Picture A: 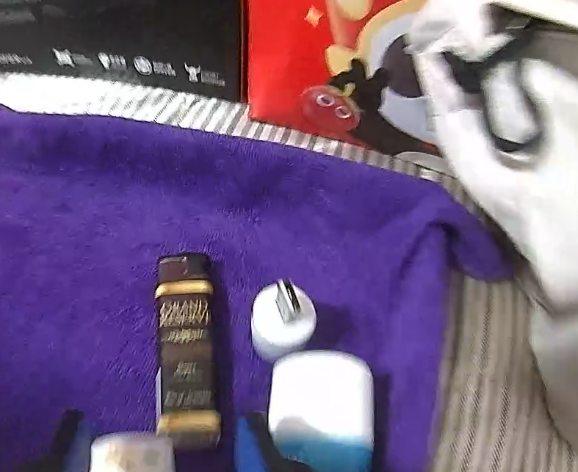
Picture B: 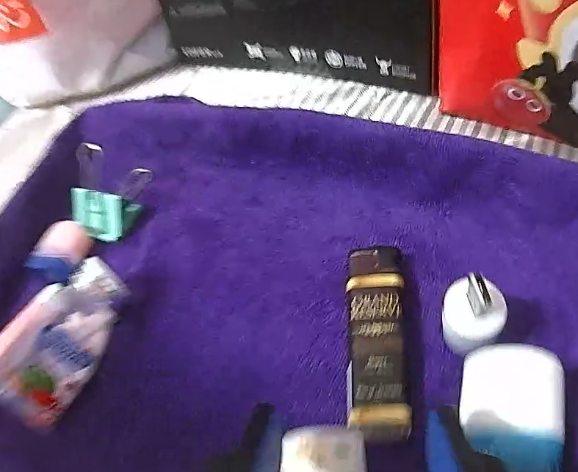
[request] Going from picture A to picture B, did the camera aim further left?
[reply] yes
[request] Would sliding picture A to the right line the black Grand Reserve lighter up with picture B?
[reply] yes
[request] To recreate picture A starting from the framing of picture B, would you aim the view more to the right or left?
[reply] right
